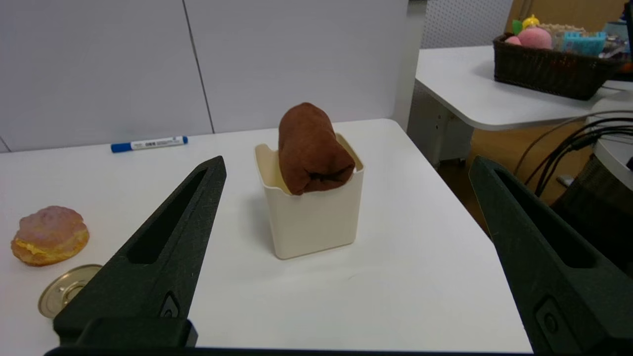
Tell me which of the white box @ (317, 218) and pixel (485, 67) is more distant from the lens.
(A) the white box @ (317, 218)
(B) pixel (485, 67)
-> B
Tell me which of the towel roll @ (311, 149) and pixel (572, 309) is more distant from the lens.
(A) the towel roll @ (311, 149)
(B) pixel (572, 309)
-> A
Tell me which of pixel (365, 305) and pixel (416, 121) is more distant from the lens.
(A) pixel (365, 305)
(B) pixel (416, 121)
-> B
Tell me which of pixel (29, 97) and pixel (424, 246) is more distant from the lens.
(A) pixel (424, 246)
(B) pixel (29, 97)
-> B
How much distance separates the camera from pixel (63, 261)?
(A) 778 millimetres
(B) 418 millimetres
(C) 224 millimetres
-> B
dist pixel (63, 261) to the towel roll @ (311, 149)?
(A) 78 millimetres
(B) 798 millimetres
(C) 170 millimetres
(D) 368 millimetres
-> D
